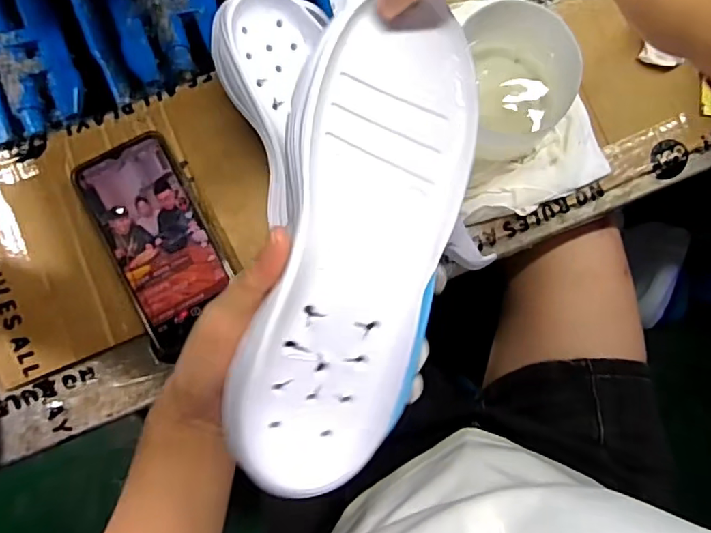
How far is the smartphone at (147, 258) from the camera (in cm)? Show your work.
Edges: (81, 163), (174, 361)
Physical size parallel to the image plane ≈ 17.3 cm
Size in pixels = √((174 - 81)² + (361 - 163)²) = 219 px
Focal length ≈ 540 px
Distance = focal length × physical size / size in pixels = 540 × 17.3 / 219 = 42.7 cm
